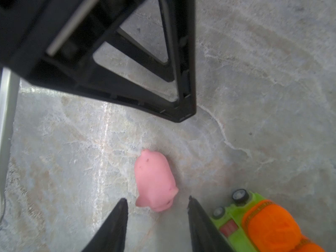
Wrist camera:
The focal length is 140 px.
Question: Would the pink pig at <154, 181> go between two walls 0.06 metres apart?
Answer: Yes.

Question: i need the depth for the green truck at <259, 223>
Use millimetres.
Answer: The depth is 92 millimetres.

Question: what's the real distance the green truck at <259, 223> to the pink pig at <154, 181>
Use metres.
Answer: Straight line: 0.073 metres.

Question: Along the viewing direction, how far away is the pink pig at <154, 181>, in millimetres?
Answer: It's about 106 millimetres away.

